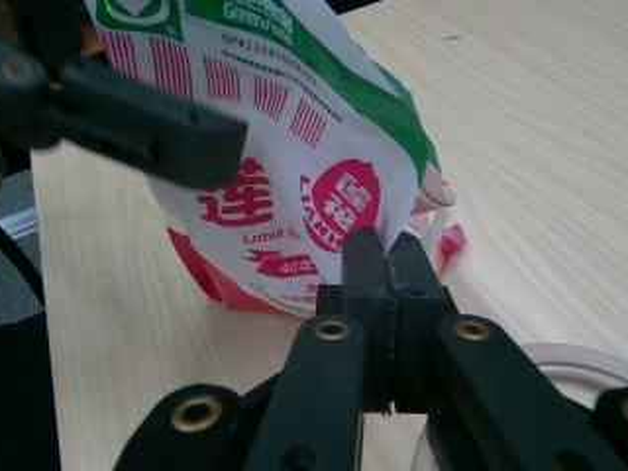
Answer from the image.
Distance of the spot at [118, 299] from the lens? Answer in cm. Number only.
25.6
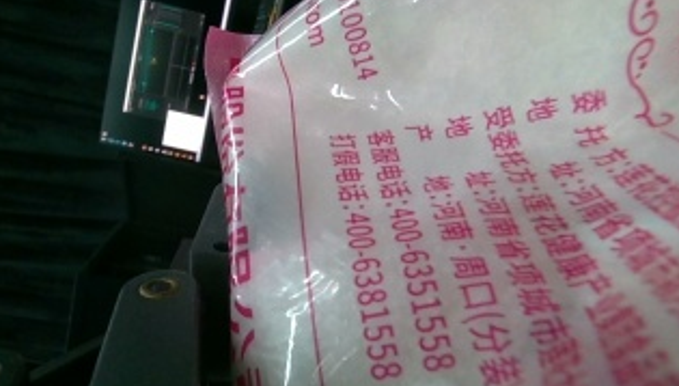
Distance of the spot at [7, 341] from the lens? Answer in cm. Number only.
225.0
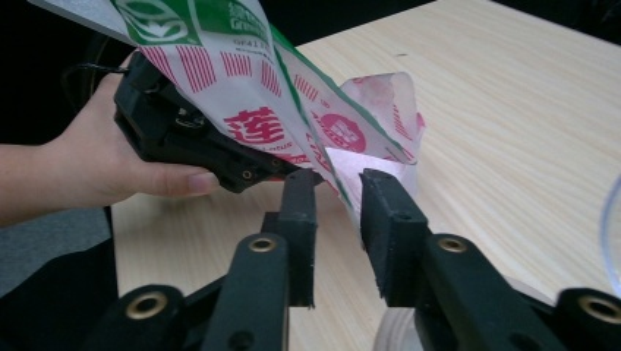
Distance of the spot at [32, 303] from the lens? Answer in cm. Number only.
31.1
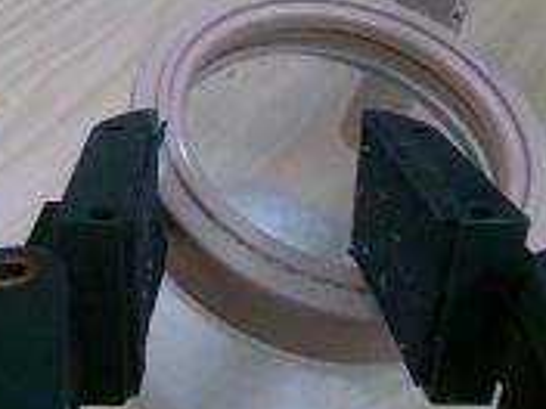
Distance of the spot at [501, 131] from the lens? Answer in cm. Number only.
12.1
